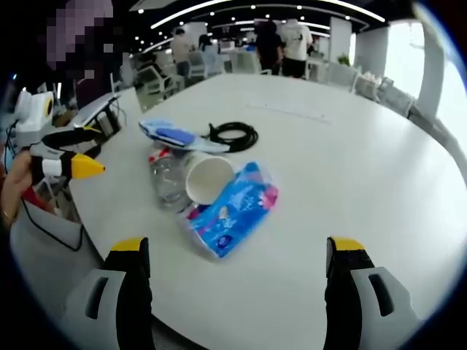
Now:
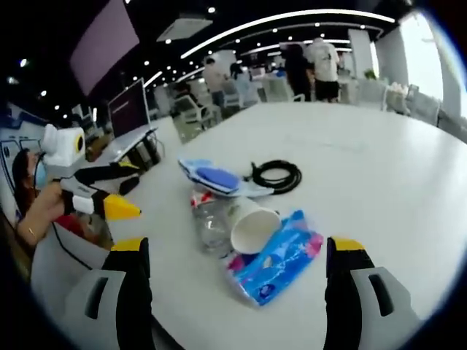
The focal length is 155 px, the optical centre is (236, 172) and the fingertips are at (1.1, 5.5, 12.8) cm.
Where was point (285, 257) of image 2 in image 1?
[240, 208]
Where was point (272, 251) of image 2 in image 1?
[227, 201]
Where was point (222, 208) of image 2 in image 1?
[179, 164]
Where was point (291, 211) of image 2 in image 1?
[245, 163]
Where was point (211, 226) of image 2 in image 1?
[166, 177]
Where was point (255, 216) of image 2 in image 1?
[208, 164]
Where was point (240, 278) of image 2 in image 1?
[196, 227]
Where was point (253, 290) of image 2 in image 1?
[211, 241]
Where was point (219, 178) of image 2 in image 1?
[177, 135]
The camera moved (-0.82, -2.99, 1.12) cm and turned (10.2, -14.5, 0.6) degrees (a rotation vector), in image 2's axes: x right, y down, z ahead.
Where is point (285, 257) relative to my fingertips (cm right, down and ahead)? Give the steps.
Same point in image 1: (240, 208)
Lens distortion: too large to triangulate
Depth by eye ≈ 17.1 cm
Right of the camera ≈ 6.3 cm
Down from the camera ≈ 11.1 cm
From the fingertips = (right, down, depth) - fingertips = (6.3, 11.1, 17.1) - (1.1, 5.5, 12.8) = (5.2, 5.6, 4.3) cm
Is that point where the fingertips would close? no
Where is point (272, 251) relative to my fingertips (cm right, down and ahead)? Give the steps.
Same point in image 1: (227, 201)
Lens distortion: too large to triangulate
Depth by eye ≈ 17.4 cm
Right of the camera ≈ 4.6 cm
Down from the camera ≈ 10.1 cm
From the fingertips = (right, down, depth) - fingertips = (4.6, 10.1, 17.4) - (1.1, 5.5, 12.8) = (3.5, 4.6, 4.6) cm
Is that point where the fingertips would close? no
